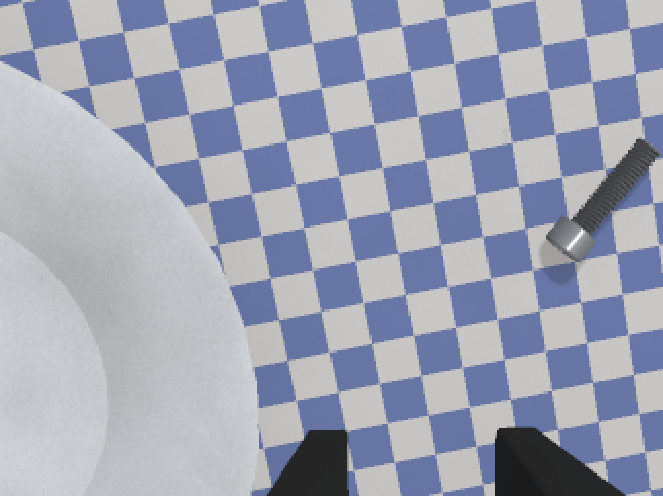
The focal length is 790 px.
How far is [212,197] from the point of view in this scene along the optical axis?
0.172 metres

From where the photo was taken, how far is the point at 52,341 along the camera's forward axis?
0.173 metres

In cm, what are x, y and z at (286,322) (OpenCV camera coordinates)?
(-1.0, 1.7, 17.7)

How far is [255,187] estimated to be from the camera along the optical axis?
172 millimetres

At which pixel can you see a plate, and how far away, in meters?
[17, 357], 0.174 meters

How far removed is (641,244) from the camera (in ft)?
0.574

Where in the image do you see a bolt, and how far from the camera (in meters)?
[602, 203], 0.167 meters

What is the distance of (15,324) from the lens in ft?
0.566

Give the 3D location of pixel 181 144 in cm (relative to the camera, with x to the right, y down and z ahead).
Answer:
(-3.2, -2.2, 17.0)

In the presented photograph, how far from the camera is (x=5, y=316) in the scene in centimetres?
17.2

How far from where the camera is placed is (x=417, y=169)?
0.563 feet

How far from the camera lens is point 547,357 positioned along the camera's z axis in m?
0.179
